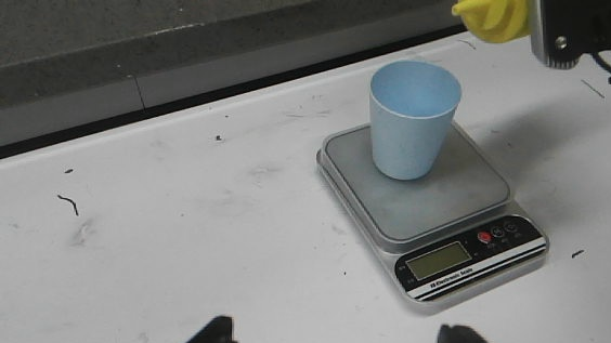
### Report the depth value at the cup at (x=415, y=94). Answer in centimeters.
47.3 centimeters

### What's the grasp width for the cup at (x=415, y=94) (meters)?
0.065 meters

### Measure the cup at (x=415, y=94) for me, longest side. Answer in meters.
0.100 meters

